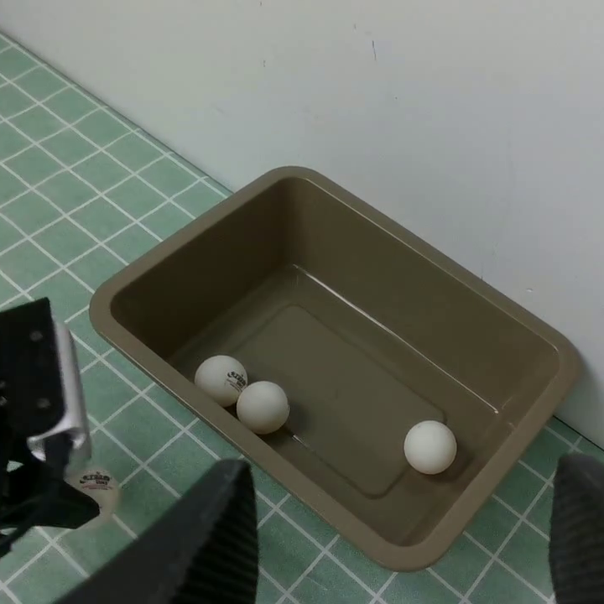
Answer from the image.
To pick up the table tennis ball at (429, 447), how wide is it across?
About 3.9 centimeters
